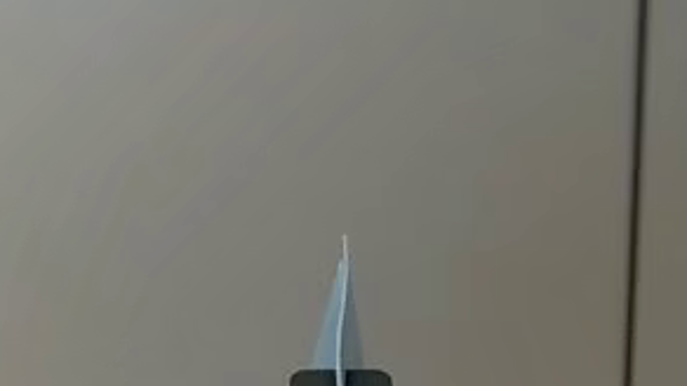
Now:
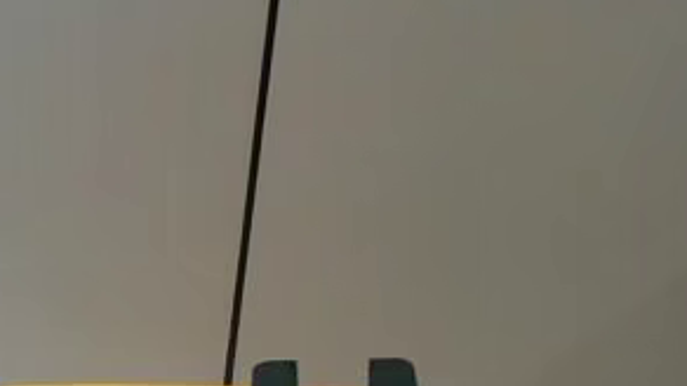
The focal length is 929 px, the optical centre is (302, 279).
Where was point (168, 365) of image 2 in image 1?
out of view
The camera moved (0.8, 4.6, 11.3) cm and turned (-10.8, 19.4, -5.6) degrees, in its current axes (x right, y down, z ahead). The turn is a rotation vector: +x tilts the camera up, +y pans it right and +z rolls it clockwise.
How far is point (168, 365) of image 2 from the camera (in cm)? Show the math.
Same point in image 1: out of view, so can't triangulate
Estimated depth ≈ 46.3 cm
